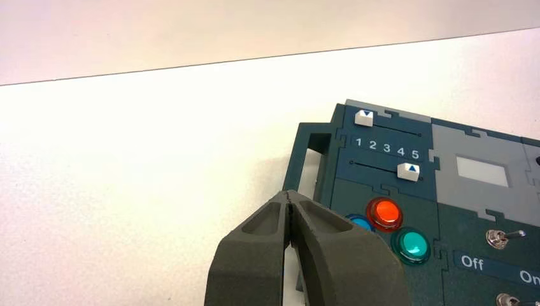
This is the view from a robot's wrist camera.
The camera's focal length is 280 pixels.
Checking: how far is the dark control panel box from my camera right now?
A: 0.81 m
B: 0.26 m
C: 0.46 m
B
